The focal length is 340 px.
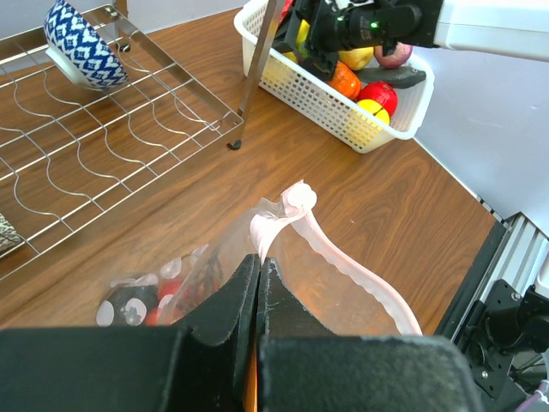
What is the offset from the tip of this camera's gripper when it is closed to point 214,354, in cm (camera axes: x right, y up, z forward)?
(0.0, 0.6, -10.5)

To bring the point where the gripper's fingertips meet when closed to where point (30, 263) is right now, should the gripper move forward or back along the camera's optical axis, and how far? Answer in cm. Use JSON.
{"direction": "forward", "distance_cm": 16.8}

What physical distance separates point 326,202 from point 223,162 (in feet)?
0.586

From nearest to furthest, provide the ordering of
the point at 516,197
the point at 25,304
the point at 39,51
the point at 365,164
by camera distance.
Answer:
the point at 25,304 → the point at 39,51 → the point at 365,164 → the point at 516,197

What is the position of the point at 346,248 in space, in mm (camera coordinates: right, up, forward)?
(105, -62, 524)

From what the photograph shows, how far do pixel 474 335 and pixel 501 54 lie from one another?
40.1cm

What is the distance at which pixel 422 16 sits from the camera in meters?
0.399

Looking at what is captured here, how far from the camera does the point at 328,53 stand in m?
0.537

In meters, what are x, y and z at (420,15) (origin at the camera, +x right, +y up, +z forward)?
(0.170, 0.232, 0.399)

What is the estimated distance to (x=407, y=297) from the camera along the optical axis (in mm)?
520

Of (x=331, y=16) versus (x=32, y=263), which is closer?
(x=32, y=263)

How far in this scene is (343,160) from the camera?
2.006 ft

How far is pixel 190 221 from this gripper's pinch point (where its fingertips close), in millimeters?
334

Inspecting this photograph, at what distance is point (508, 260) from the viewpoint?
627 mm

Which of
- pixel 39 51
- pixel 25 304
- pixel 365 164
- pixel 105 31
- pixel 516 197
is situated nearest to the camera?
pixel 25 304

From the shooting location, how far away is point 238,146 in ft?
1.779

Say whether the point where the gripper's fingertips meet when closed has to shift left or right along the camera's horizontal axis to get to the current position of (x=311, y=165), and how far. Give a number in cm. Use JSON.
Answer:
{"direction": "right", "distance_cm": 6.3}

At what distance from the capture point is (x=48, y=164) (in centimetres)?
42.7

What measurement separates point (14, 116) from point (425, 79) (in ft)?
2.248

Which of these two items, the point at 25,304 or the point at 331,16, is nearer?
the point at 25,304

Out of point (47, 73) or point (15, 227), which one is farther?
point (47, 73)

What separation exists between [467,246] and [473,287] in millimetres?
79

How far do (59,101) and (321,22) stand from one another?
40.2 cm

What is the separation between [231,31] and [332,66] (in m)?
0.257

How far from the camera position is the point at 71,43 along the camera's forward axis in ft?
1.277

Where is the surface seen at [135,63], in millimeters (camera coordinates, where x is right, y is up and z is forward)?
(-242, 243, 556)

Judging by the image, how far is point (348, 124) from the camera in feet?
1.877
